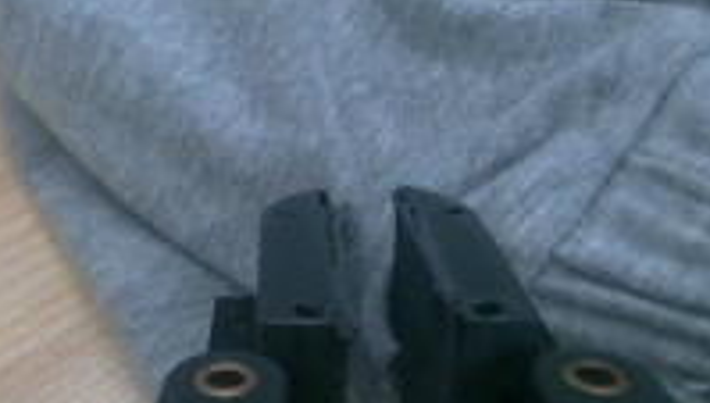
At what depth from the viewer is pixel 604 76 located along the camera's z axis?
0.330ft

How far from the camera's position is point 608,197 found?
9.5 cm

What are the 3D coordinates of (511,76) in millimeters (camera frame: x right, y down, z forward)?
(20, -16, 102)

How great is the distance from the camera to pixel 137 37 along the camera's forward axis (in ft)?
0.33

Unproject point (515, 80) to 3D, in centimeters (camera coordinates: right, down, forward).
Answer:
(2.0, -1.6, 10.2)

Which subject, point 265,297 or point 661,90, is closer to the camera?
point 265,297

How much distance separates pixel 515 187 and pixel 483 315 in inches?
0.92

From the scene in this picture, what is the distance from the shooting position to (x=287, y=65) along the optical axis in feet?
0.34

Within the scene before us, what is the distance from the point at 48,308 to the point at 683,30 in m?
0.10

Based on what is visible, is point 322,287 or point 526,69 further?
point 526,69

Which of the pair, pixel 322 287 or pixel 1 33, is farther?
pixel 1 33

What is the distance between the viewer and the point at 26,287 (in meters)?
0.12

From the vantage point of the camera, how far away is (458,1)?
0.10 metres

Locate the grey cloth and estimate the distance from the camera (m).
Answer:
(419, 1), 0.104 m

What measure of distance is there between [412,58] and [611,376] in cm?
4.9

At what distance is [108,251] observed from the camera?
0.10m

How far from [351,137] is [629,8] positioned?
0.131ft

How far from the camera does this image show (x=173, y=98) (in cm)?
10.0
